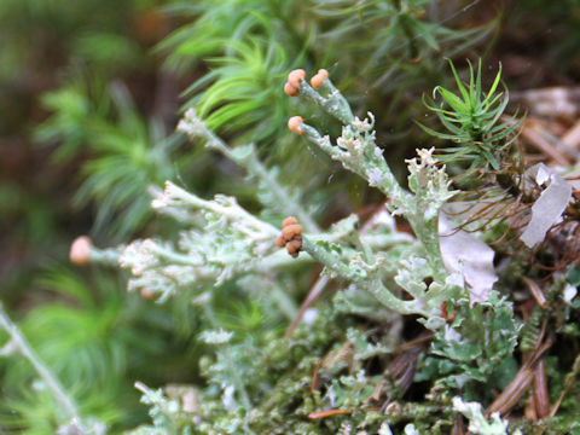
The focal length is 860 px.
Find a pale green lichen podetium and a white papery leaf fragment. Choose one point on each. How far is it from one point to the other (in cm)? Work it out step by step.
Pale green lichen podetium: pixel (400, 198), depth ≈ 9.2 cm
White papery leaf fragment: pixel (467, 259), depth ≈ 9.7 cm
Gap across the image ≈ 1.0 cm
Depth gap = 9.7 − 9.2 = 0.5 cm
Total distance = √(gap across the image² + depth gap²) = √(1.0² + 0.5²) = 1.1 cm
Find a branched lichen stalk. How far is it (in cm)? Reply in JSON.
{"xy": [248, 166], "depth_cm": 11.5}
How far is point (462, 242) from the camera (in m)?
0.10
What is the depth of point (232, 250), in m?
0.10
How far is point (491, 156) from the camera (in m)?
0.09
